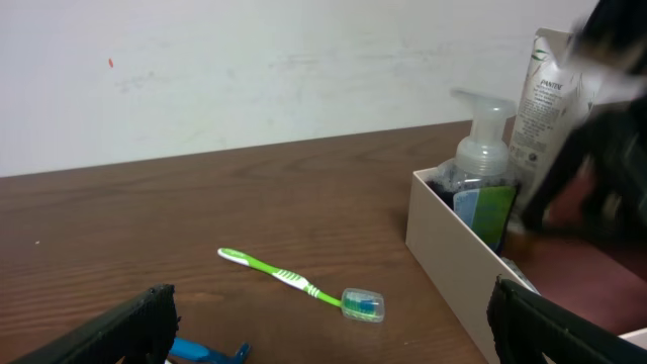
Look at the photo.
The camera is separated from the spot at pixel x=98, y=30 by 18.9 in.
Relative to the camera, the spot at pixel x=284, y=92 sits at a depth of 22.7 in.
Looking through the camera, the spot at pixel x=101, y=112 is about 21.2 in away.
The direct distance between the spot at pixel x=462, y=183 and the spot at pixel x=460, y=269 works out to 2.8 in.
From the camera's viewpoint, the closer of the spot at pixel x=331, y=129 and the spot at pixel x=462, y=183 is the spot at pixel x=462, y=183.
